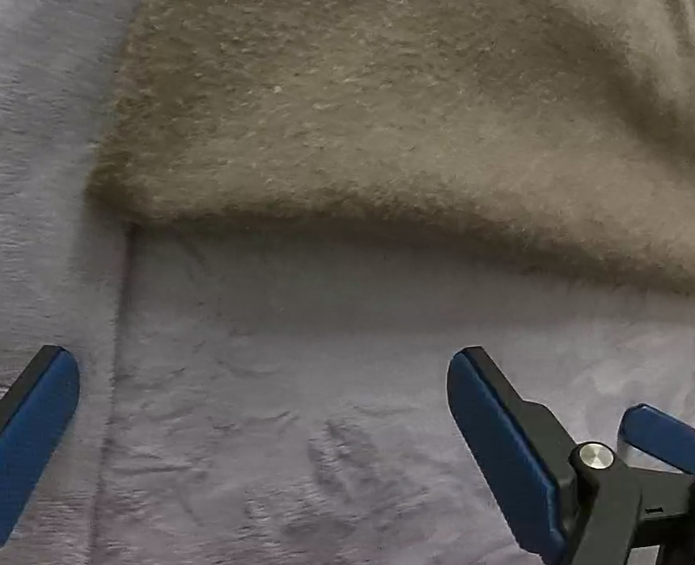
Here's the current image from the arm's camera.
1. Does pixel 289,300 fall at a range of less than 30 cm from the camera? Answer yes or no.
yes
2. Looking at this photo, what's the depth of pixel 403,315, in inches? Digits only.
6.4
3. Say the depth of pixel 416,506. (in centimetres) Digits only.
17.1
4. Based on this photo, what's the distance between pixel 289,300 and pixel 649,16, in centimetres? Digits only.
21.8
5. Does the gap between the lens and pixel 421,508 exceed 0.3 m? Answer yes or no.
no
